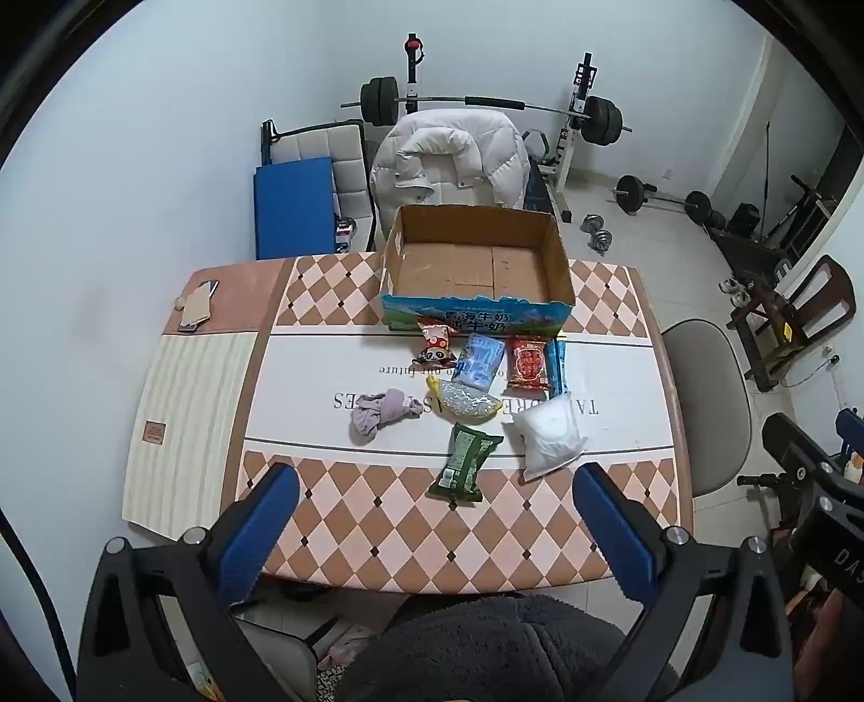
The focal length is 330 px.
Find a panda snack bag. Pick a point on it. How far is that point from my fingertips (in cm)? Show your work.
Where the fingertips would meet: at (434, 453), depth ~ 13.1 cm
Panda snack bag: at (436, 357), depth ~ 56.7 cm
Forward = object depth - fingertip depth = 56.7 - 13.1 = 43.6 cm
Right of the fingertips ~ 0.2 cm
Down from the fingertips ~ -5.2 cm
Distance = sqrt(forward**2 + right**2 + down**2) = sqrt(43.6**2 + 0.2**2 + (-5.2)**2) = 43.9 cm
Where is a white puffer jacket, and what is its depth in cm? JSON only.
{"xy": [439, 157], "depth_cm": 102.0}
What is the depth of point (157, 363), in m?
0.591
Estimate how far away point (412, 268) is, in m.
0.685
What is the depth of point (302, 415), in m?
0.546
